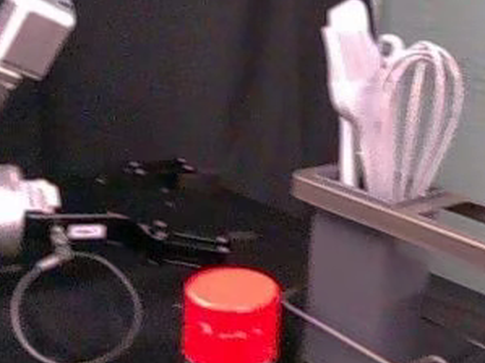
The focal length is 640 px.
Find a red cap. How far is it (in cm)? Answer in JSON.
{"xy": [234, 303], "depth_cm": 18.9}
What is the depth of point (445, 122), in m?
0.941
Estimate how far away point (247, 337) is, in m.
0.189
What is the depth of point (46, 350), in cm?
45.5
